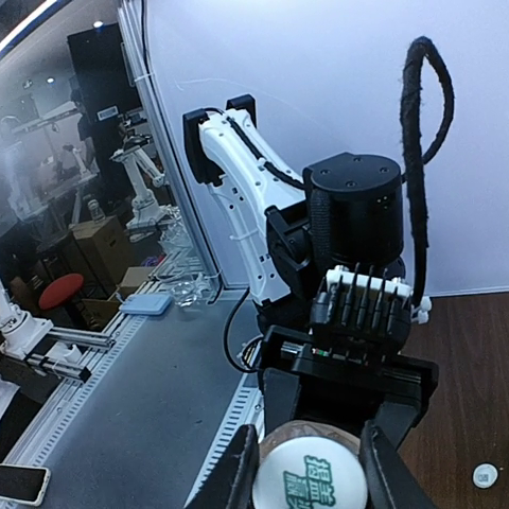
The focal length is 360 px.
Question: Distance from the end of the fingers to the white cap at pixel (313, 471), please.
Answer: Close to 1.4 cm.

